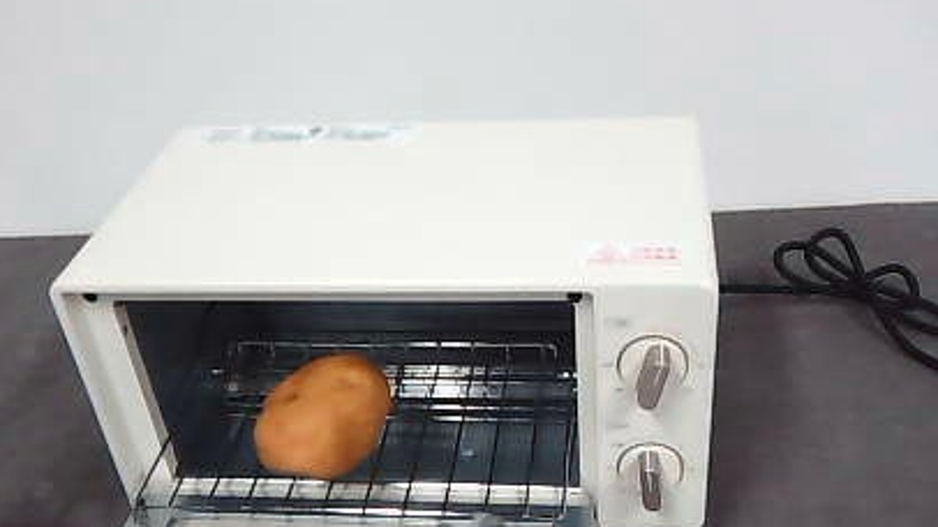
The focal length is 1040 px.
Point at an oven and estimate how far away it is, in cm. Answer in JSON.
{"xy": [518, 269], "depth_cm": 54.8}
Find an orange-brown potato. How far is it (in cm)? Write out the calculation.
Position in the image: (317, 426)
Edges: (303, 476), (343, 355)
Size in pixels = sqrt((343 - 303)**2 + (476 - 355)**2) = 127 px
Actual size ~ 7.6 cm
Distance from the camera = focal length * actual size / size in pixels = 1040 * 7.6 / 127 = 62.2 cm
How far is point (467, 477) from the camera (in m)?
0.660
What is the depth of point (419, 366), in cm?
75.6
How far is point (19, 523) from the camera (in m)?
0.713
